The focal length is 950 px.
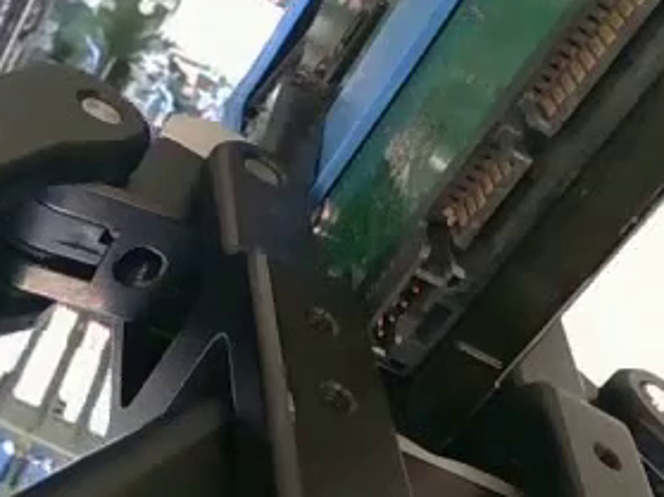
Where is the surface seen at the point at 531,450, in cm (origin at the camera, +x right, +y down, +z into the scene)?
(2.2, 2.2, 10.4)

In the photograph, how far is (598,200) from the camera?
10.2 centimetres

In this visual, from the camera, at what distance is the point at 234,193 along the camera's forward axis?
0.360 ft

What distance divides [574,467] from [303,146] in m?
0.063

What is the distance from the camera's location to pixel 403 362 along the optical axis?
115mm

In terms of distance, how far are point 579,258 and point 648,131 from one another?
0.64 inches

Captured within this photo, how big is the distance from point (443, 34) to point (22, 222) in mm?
59

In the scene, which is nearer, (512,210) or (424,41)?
(512,210)

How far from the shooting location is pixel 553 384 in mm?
116

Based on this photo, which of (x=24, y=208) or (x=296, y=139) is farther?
(x=296, y=139)

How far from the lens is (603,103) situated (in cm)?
9.7

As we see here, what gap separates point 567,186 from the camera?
0.102 meters

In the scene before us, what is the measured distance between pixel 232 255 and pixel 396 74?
0.138 feet

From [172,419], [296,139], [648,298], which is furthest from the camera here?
[648,298]

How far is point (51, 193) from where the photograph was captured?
0.104 meters

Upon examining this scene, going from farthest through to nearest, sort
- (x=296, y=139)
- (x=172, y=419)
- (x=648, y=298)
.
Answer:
(x=648, y=298)
(x=296, y=139)
(x=172, y=419)

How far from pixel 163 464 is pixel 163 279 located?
0.122ft

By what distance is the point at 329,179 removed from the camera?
0.447 feet

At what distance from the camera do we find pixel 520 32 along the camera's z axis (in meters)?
0.106

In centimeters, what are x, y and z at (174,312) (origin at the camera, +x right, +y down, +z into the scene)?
(-1.9, 0.8, 11.6)

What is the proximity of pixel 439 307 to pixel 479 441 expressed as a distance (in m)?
0.018

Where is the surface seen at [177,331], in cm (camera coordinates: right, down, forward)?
(-1.9, 1.0, 11.7)
